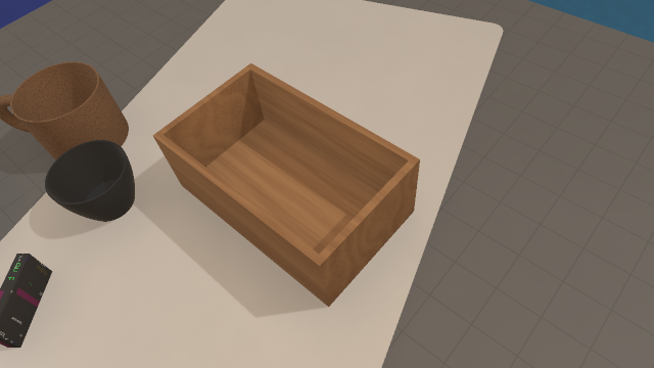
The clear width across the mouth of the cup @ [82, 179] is 6 cm.
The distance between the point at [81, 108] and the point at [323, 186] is 20 cm.
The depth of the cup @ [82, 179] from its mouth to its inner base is 4 cm.
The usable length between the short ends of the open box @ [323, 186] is 15 cm.
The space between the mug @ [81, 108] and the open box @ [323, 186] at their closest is 8 cm.
